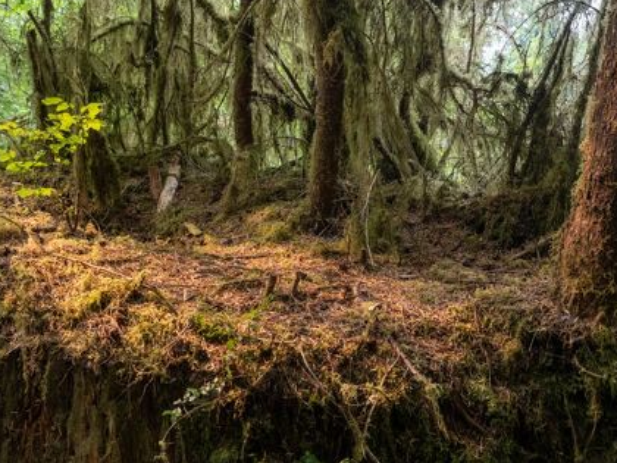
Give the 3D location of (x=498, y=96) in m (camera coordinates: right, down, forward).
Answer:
(1.93, -1.39, 5.89)

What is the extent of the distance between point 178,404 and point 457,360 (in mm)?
1512

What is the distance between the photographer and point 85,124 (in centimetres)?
390

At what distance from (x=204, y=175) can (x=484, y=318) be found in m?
3.61

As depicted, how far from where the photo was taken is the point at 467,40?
260 inches

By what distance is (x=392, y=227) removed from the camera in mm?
4715

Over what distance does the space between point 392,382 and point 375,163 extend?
2.94m

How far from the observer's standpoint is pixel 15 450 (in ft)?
9.78

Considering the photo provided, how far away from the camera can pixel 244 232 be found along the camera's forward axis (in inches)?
191

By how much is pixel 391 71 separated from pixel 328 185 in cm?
134

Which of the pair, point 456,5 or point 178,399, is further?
point 456,5

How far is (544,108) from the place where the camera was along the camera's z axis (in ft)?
16.9

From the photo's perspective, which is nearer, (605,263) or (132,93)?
(605,263)

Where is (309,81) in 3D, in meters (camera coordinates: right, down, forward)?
(0.00, -1.63, 6.07)

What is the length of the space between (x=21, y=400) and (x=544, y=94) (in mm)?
4785

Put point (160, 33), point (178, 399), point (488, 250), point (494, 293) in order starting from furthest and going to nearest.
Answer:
1. point (160, 33)
2. point (488, 250)
3. point (494, 293)
4. point (178, 399)

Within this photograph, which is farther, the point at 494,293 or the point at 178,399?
the point at 494,293

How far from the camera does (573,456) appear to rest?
316 centimetres

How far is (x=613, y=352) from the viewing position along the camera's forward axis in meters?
3.31

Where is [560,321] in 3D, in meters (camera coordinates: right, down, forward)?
(1.43, 0.51, 3.36)

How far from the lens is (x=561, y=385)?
127 inches

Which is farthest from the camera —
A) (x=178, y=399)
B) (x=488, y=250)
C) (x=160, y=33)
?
(x=160, y=33)

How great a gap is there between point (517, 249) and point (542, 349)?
1.71 meters
